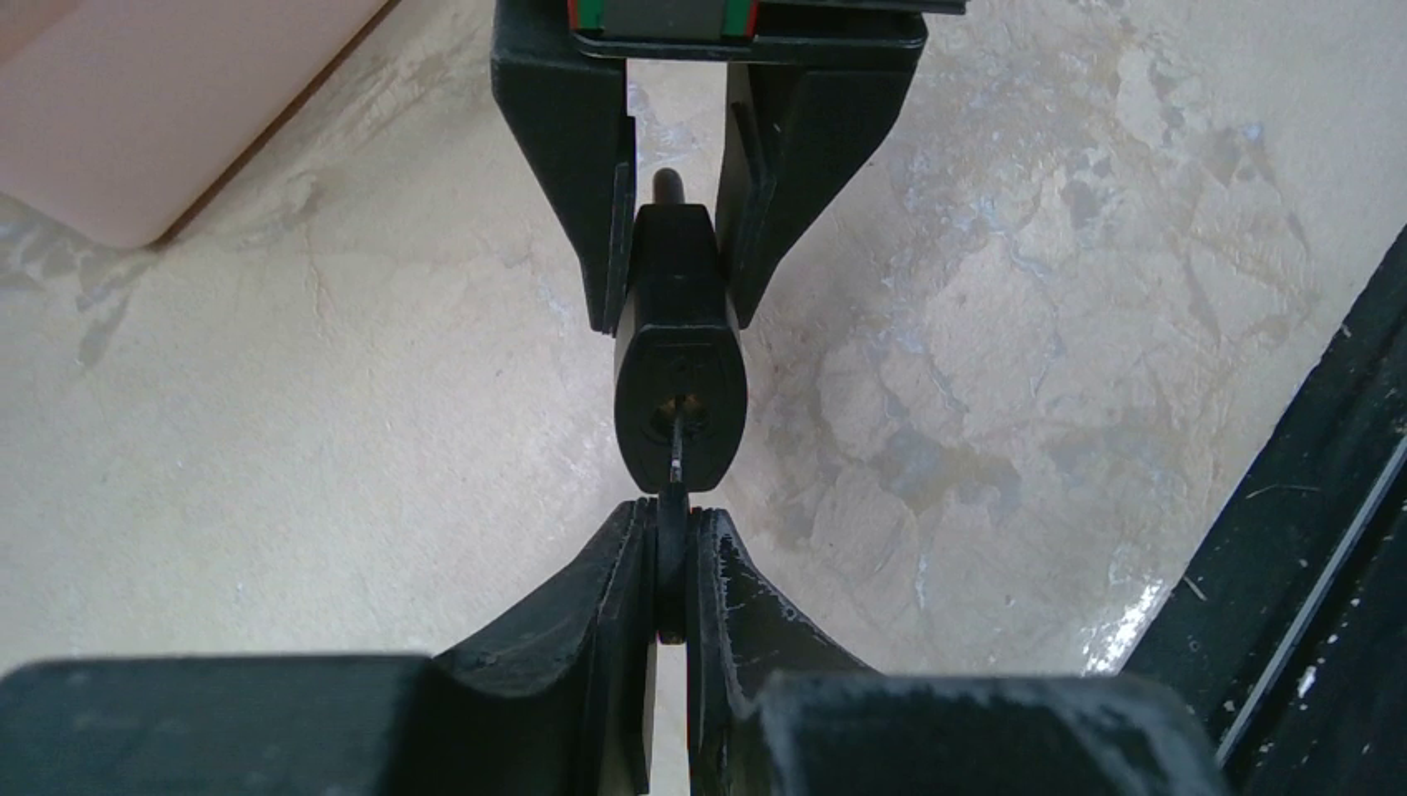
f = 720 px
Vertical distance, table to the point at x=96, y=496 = 0.0 cm
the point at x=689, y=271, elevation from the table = 11.0 cm
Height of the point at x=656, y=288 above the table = 11.3 cm
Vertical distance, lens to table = 23.8 cm
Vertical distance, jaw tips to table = 9.2 cm
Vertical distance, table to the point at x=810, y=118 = 13.6 cm
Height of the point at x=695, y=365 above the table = 10.5 cm
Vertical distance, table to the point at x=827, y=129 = 13.3 cm
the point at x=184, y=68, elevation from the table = 5.1 cm
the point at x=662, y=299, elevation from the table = 11.4 cm
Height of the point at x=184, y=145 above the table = 2.9 cm
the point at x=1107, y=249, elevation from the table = 0.0 cm
